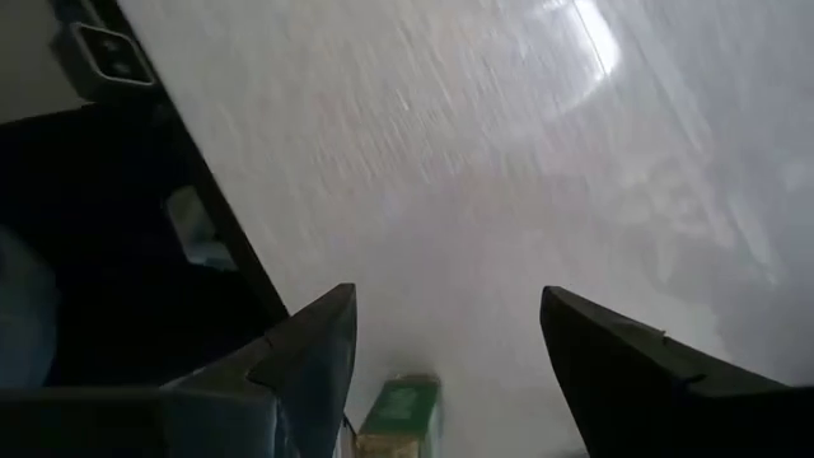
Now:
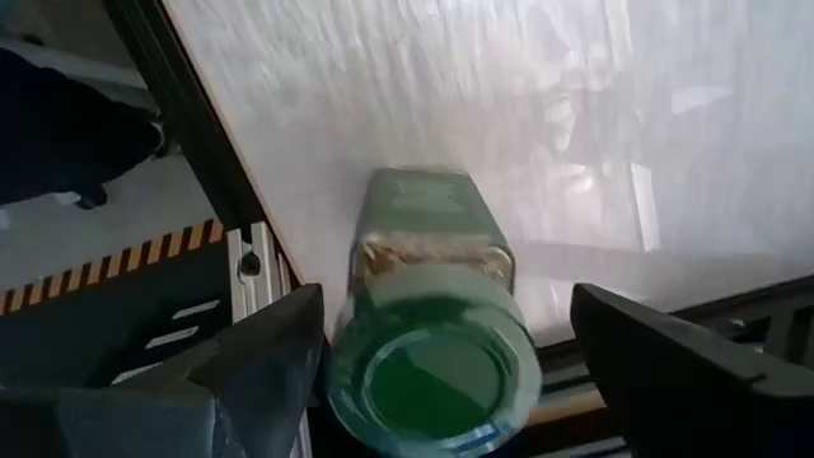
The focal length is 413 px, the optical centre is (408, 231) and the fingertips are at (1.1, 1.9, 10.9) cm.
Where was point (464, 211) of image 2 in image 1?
[409, 417]
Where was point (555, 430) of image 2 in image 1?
out of view
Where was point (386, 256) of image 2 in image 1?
[364, 449]
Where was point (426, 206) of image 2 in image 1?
[392, 416]
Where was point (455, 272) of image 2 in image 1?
out of view
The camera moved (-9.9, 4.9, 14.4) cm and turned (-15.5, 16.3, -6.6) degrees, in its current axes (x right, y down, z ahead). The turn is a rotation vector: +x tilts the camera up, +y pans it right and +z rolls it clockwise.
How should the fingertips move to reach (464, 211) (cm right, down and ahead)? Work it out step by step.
Match in image 1: (409, 417)
Lens distortion: small
Without the rotation = (409, 417) rotated by (15.5, -16.3, 6.6) degrees = (278, 292)
Shift in x = 278 - 464 = -186 px
Pixels from centre = 278 - 408 = -130 px
Depth = (focal length * move right - pixels from centre * move ahead) / shift = (413 * (-9.9) - (-130) * 14.4) / (-186) = (-4088.7 - (-1872)) / (-186) = -2216.7 / (-186) = 11.9 cm
Right of the camera = (x - centre x) * depth / focal length = (464 - 408) * 11.9 / 413 = 1.6 cm
Down from the camera = (y - centre y) * depth / focal length = (211 - 231) * 11.9 / 413 = -0.6 cm
From the fingertips = (right, down, depth) - fingertips = (1.6, -0.6, 11.9) - (1.1, 1.9, 10.9) = (0.5, -2.5, 1.0) cm
Between the fingers? no
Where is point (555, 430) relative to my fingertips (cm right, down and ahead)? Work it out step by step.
Match in image 1: out of view, so can't triangulate
Depth ≈ 21.4 cm
Right of the camera = (x - centre x) * depth / focal length = (555 - 408) * 21.4 / 413 = 7.6 cm
Down from the camera = (y - centre y) * depth / focal length = (430 - 231) * 21.4 / 413 = 10.3 cm
From the fingertips = (right, down, depth) - fingertips = (7.6, 10.3, 21.4) - (1.1, 1.9, 10.9) = (6.5, 8.4, 10.5) cm
Between the fingers? no
